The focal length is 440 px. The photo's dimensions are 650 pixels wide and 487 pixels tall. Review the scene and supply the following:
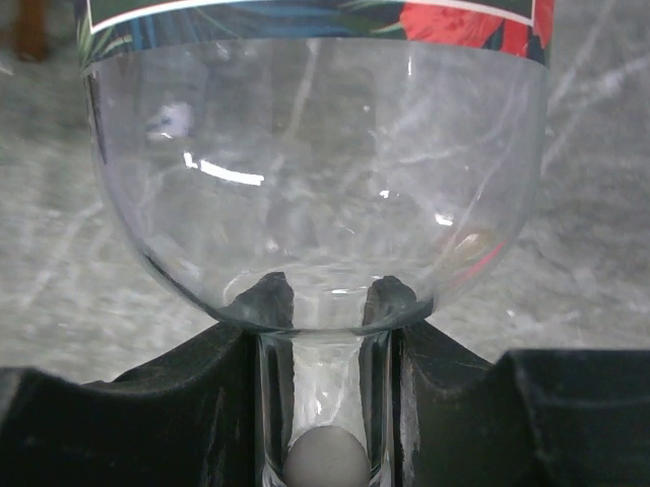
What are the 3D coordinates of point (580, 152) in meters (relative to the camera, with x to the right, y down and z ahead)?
(0.186, -0.066, 0.308)

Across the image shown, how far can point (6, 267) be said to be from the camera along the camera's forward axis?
427 mm

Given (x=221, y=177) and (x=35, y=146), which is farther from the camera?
(x=35, y=146)

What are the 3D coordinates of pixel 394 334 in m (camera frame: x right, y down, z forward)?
(0.016, 0.021, 0.100)

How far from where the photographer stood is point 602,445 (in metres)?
0.03

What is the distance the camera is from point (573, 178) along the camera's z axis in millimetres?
308

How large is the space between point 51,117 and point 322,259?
1.473 feet

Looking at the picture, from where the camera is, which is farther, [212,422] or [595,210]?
[595,210]

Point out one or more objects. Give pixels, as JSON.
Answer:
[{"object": "clear wine bottle", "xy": [318, 172]}]

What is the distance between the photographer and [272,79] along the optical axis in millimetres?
67

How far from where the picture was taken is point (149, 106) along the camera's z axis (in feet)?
0.24

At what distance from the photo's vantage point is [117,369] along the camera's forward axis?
39.3cm

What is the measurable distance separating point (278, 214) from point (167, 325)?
0.34m

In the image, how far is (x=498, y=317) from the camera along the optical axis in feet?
1.04

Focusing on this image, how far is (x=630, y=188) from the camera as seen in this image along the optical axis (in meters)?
0.30

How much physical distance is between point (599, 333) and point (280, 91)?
12.56 inches

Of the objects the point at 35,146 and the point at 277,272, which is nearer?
the point at 277,272

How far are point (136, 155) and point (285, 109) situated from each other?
1.18 inches
